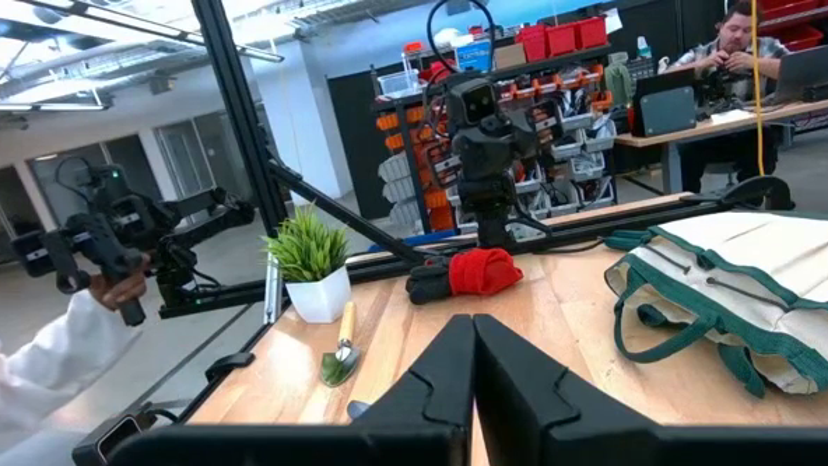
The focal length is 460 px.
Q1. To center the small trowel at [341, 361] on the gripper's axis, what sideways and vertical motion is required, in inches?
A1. To line the gripper up with the small trowel at [341, 361] in its own frame, it should move 4 inches to the left and 9 inches down.

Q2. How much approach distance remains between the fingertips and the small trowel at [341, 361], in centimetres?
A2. 34 centimetres.

